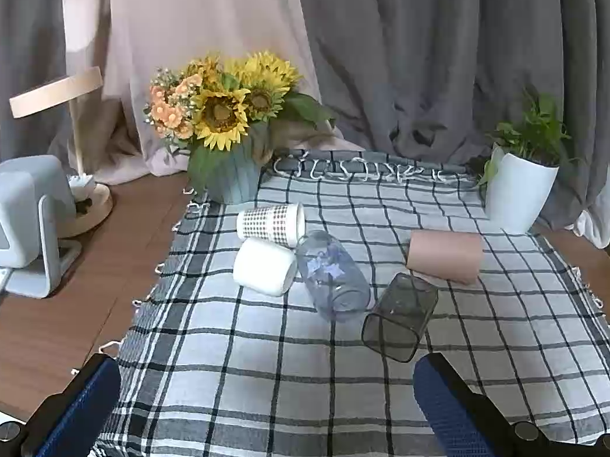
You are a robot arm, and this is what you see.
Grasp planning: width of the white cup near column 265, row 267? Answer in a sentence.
The white cup near column 265, row 267 is approximately 7.9 cm in width.
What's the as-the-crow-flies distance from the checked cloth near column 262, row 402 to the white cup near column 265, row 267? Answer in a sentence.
The checked cloth near column 262, row 402 and the white cup near column 265, row 267 are 16.7 cm apart.
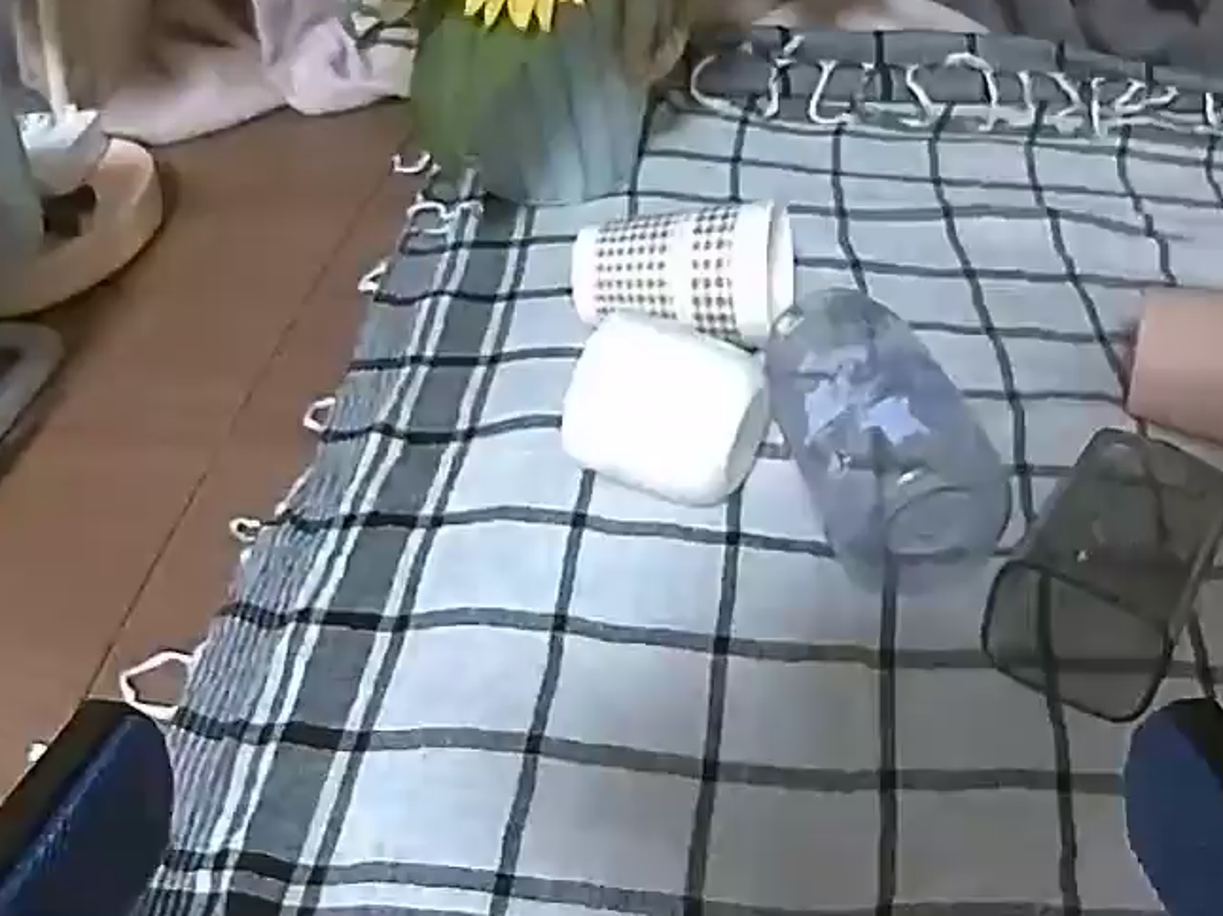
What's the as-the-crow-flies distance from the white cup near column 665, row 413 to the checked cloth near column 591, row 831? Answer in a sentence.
The white cup near column 665, row 413 and the checked cloth near column 591, row 831 are 16.1 cm apart.
